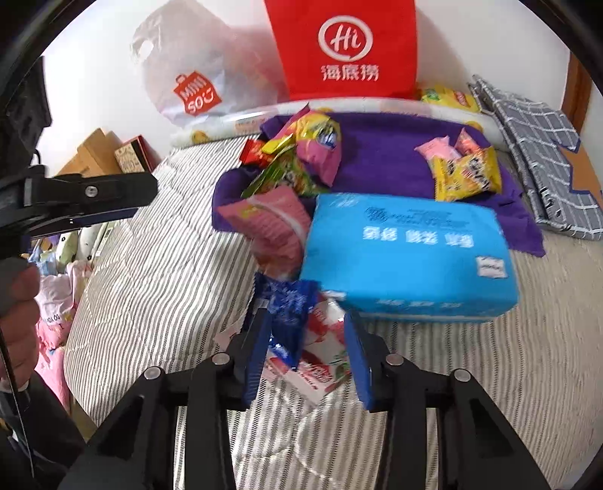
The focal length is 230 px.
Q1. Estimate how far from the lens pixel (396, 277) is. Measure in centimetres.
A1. Approximately 13.0 cm.

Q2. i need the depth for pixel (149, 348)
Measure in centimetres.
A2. Approximately 19.0 cm.

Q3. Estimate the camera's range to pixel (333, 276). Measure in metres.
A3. Approximately 0.139 m.

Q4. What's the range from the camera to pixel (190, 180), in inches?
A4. Approximately 13.3 in.

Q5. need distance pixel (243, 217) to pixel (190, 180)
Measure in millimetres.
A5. Approximately 257 mm.

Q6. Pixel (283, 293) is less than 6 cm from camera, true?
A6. No.

